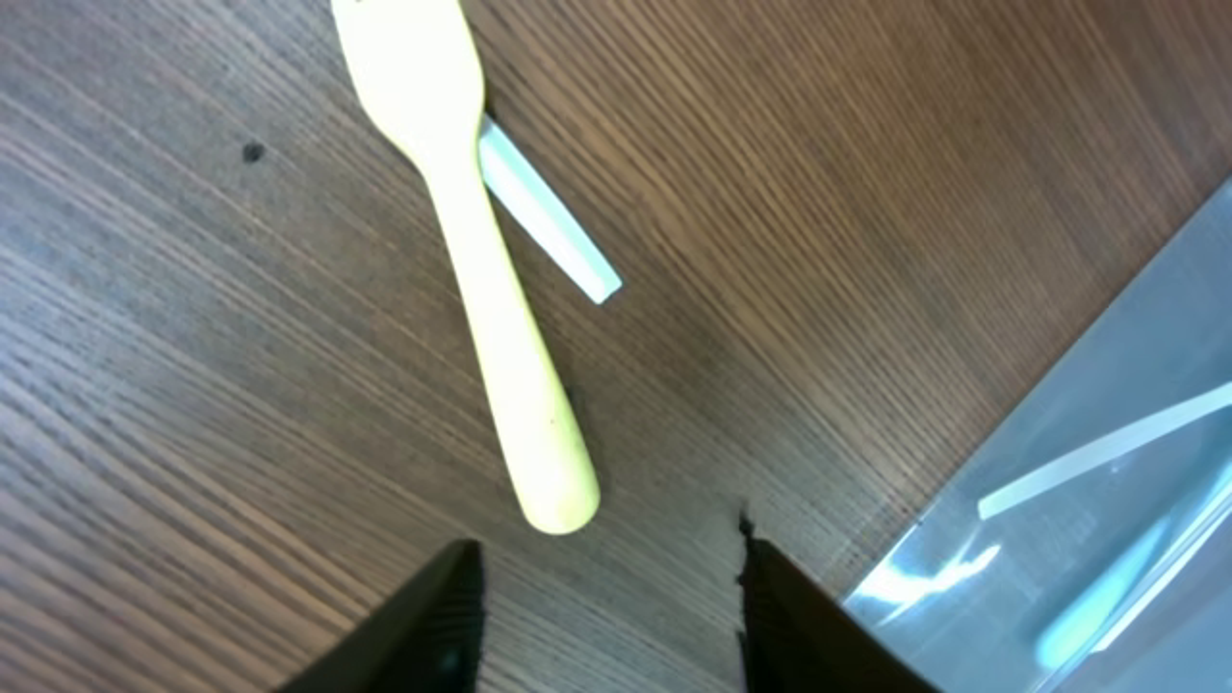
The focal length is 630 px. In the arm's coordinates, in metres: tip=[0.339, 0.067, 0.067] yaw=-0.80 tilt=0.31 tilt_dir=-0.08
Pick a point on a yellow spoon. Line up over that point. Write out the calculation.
Yellow spoon: pixel (409, 49)
Going straight down, the gripper lands at: (551, 408)
Error right in the image ≈ -0.029 m
Error up in the image ≈ 0.085 m
Image right, in the arm's axes = (cos(yaw), sin(yaw)) = (cos(-0.80), sin(-0.80)) = (0.697, -0.717)
Image up, in the arm's axes = (-sin(yaw), cos(yaw)) = (0.717, 0.697)
Move = error right * image right + error up * image up = -0.029 * (0.697, -0.717) + 0.085 * (0.717, 0.697) = (0.041, 0.080) m
Goal = tip + move = (0.339, 0.067) + (0.041, 0.080) = (0.380, 0.147) m
Length of the move = sqrt(0.041^2 + 0.080^2) = 0.090 m
Lined up before moving (within 0.02 m)? 0.090 >= 0.02, so no
